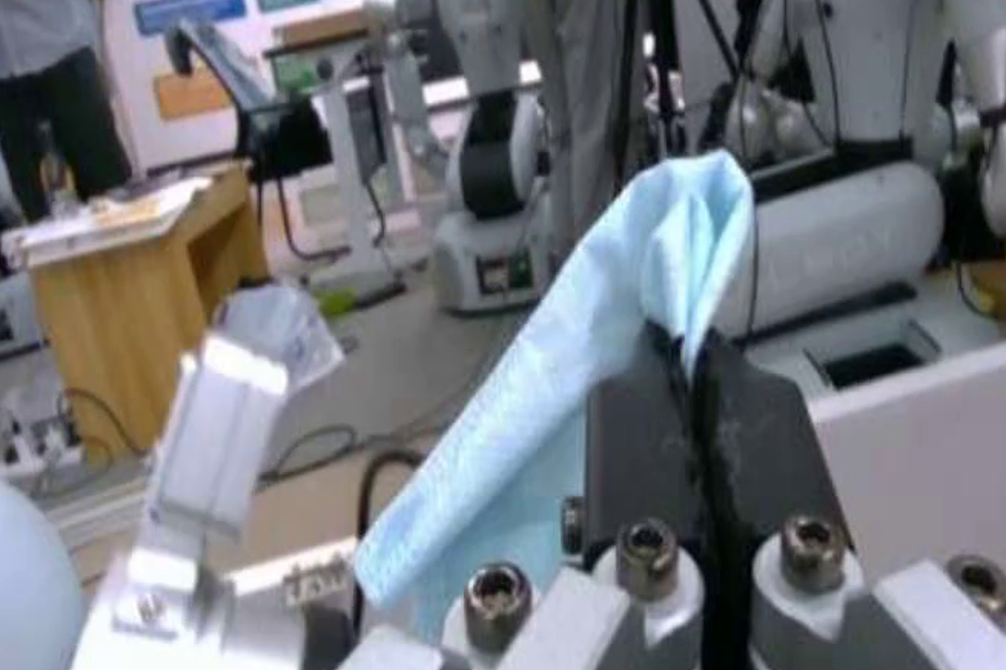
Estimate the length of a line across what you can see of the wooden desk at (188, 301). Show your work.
Physical size ≈ 60.0 cm
Endpoints: (53, 350), (265, 274)
Size in pixels = √((265 - 53)² + (350 - 274)²) = 225 px
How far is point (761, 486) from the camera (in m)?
0.103
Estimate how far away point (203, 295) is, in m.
1.964
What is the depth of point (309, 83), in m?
2.597
